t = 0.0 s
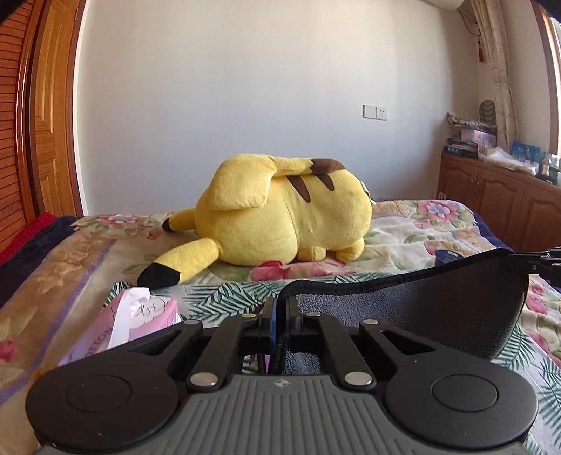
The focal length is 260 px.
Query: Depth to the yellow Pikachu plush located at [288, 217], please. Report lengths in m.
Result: Around 0.503 m
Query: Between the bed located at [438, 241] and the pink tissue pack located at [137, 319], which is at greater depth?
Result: The bed
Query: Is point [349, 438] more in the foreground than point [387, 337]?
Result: Yes
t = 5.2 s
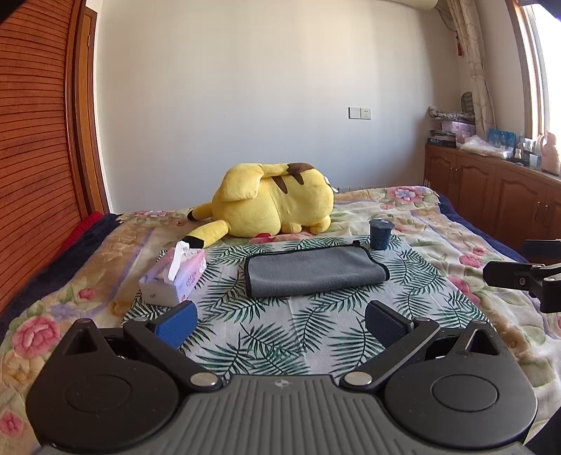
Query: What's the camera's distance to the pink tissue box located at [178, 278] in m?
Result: Around 0.444 m
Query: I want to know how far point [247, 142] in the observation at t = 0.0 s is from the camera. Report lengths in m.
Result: Around 1.361 m
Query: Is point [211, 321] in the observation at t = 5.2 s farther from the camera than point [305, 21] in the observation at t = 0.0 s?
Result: No
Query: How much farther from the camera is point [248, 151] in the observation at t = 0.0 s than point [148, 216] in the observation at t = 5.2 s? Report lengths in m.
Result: 0.462 m
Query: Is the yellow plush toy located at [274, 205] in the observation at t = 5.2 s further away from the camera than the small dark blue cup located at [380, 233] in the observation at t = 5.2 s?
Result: Yes
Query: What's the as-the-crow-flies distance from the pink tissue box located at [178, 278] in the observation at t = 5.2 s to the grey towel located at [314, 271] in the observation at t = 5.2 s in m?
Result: Around 0.268 m
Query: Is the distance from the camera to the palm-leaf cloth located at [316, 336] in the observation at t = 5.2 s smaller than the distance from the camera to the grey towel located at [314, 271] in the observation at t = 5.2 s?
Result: Yes
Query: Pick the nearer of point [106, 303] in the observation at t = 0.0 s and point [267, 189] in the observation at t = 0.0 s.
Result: Point [106, 303] in the observation at t = 0.0 s
